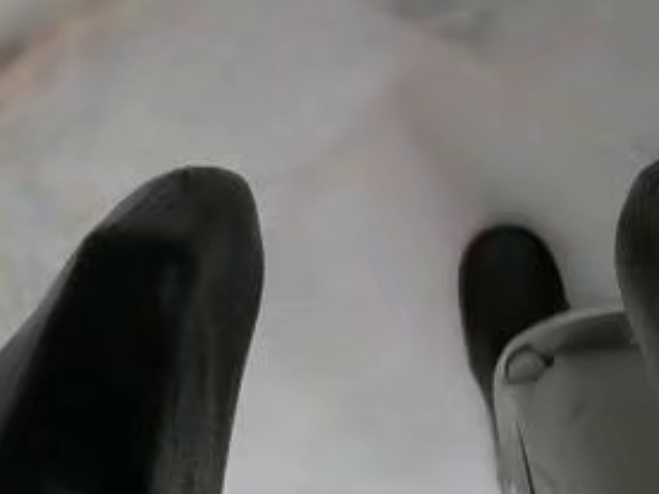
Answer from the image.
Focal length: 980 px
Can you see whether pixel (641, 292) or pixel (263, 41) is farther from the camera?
pixel (263, 41)

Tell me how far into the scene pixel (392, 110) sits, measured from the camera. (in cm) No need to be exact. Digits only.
67

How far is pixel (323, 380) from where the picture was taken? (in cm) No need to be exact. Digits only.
69

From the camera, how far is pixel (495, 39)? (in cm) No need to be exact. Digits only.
65

